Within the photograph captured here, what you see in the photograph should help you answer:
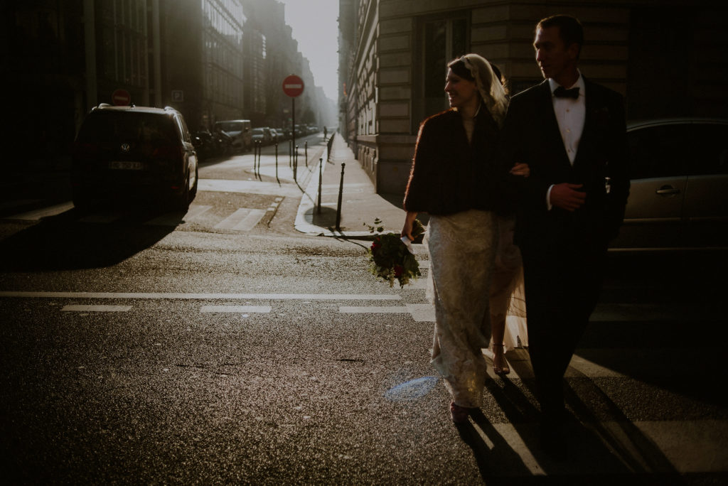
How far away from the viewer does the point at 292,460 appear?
3.12m

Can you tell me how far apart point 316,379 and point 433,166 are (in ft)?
4.99

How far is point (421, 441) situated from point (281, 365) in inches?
54.1

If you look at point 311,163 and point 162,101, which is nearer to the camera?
point 311,163

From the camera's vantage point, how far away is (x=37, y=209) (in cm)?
1225

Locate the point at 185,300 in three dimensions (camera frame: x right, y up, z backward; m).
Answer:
(-1.58, -0.52, -6.15)

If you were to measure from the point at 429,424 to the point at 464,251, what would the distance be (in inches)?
35.7

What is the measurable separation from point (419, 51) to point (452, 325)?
45.4 feet

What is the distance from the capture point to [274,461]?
3117 millimetres

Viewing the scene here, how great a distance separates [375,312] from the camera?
5785 millimetres

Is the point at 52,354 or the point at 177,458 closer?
the point at 177,458

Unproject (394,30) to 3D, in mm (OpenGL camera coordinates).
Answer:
(719, 5053, -16469)

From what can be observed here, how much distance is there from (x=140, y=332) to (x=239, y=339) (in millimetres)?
790

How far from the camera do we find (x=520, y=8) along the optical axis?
14.1 metres

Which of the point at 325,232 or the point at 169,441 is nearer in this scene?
the point at 169,441

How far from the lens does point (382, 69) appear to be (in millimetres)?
16703

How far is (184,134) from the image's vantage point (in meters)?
13.6

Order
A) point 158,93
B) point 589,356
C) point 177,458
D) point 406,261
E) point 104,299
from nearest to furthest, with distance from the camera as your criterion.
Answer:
point 177,458 → point 406,261 → point 589,356 → point 104,299 → point 158,93

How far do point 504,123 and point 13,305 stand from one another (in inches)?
178

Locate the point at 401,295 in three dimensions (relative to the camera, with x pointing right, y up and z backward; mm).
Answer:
(349, -489, -6473)

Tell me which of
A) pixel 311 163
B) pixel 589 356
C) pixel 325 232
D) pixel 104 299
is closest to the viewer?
pixel 589 356

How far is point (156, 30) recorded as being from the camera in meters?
48.5

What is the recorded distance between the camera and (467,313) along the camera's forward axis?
364 cm
